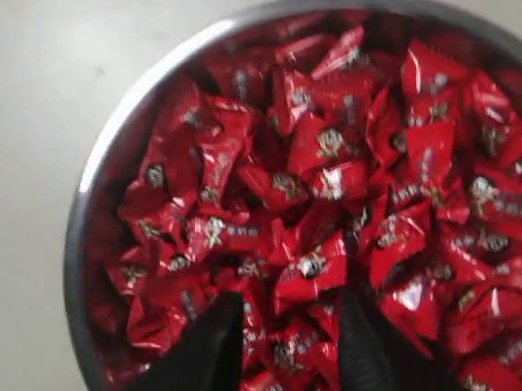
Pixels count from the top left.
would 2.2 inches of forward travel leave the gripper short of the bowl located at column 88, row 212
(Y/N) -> Y
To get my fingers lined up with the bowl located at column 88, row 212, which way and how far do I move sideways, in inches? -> left 3.7
